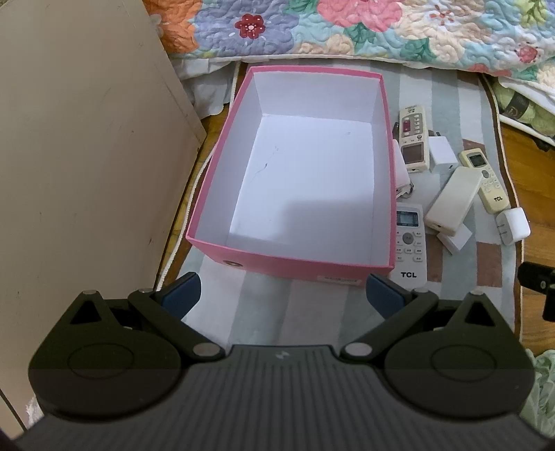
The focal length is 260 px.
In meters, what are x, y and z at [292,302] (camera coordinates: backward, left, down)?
(-0.323, -0.020, 0.109)

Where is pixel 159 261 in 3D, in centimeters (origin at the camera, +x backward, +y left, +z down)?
(-35.9, 17.7, 6.5)

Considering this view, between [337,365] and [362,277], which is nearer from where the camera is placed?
[337,365]

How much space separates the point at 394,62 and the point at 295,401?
0.500 meters

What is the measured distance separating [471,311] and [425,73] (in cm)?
51.4

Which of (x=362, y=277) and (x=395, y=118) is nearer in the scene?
(x=362, y=277)

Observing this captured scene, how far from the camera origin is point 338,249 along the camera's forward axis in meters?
0.344

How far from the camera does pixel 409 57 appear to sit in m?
0.343

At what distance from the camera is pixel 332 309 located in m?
0.314

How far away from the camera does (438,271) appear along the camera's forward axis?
0.311 metres

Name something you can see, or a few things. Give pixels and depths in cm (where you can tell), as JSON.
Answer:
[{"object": "beige remote", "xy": [413, 139], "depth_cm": 37.2}, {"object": "pink box", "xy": [243, 258]}, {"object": "beige cabinet panel", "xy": [87, 156], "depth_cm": 20.7}, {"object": "white TCL remote", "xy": [409, 239], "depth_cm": 32.4}, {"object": "yellowish TCL remote", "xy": [486, 180], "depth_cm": 34.2}]

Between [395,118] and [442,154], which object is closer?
[442,154]

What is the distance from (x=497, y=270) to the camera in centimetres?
29.4

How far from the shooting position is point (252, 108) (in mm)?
393

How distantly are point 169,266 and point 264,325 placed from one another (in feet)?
0.544

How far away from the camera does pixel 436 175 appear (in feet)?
1.214

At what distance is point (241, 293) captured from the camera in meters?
0.335

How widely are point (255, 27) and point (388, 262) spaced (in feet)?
1.267
